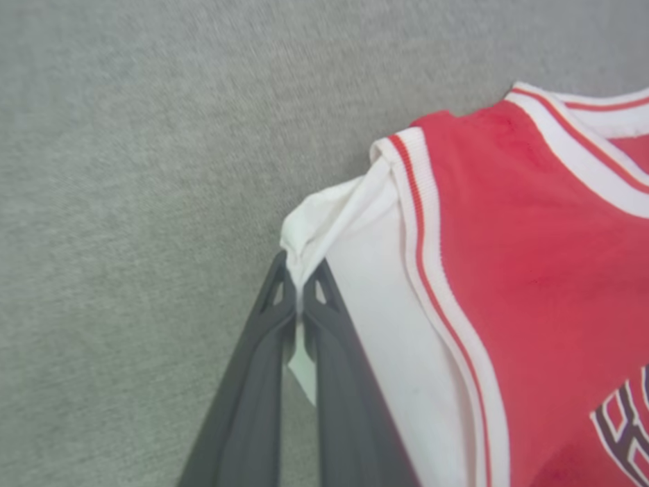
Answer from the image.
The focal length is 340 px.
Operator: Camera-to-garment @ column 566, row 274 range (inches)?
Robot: 5.6 in.
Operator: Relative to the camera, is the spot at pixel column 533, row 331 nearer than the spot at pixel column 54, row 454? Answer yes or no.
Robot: No.
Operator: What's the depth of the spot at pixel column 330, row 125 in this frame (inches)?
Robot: 5.5 in.
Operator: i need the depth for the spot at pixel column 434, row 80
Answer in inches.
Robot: 5.9 in.
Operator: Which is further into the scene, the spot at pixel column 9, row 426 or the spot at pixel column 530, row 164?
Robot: The spot at pixel column 530, row 164.
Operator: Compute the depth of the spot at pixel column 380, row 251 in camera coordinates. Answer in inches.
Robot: 5.1 in.
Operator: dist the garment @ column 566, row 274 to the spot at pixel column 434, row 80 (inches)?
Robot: 4.0 in.
